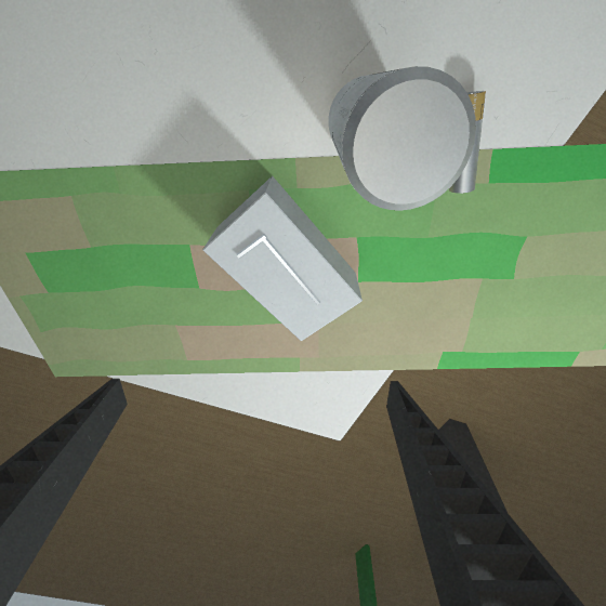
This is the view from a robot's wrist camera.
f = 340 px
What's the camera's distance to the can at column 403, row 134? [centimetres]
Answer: about 13.2 centimetres
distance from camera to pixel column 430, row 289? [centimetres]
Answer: about 32.3 centimetres
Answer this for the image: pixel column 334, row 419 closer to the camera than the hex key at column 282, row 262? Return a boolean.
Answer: false
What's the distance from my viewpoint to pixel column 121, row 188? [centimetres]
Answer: about 27.7 centimetres
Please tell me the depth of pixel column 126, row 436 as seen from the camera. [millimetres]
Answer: about 1843 millimetres
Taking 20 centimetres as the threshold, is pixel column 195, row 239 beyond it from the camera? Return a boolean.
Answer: true
